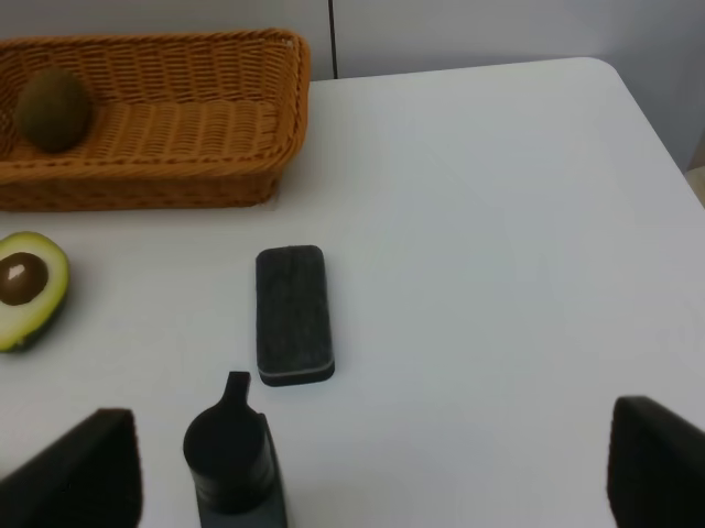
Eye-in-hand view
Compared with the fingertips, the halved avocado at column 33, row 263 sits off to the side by 21 centimetres to the left.
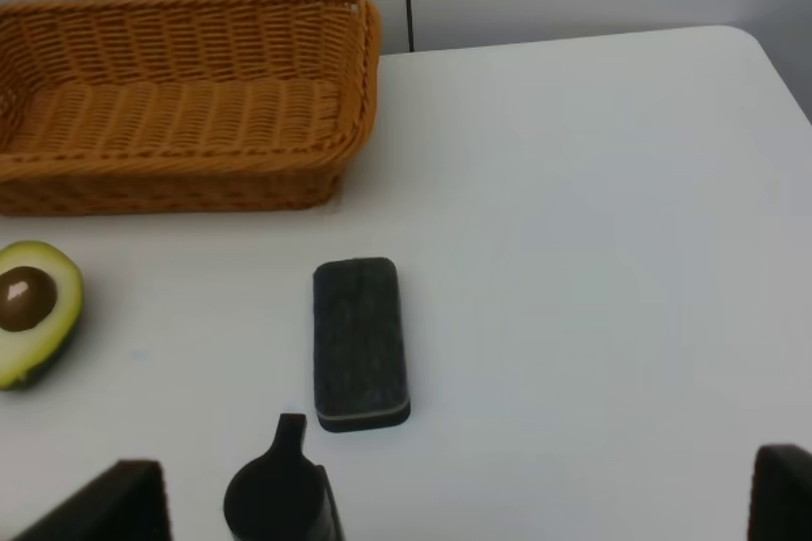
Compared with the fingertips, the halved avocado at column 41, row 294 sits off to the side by 21 centimetres to the left.
